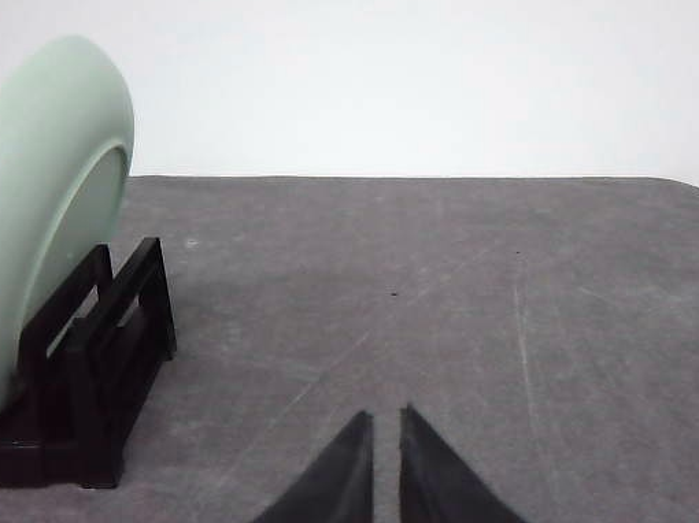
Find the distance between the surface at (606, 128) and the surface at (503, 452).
roughly 517 millimetres

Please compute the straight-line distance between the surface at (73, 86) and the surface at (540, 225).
roughly 458 millimetres

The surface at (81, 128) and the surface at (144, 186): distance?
roughly 449 millimetres

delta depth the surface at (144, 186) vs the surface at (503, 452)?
roughly 378 millimetres

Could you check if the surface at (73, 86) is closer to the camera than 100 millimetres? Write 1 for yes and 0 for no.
0

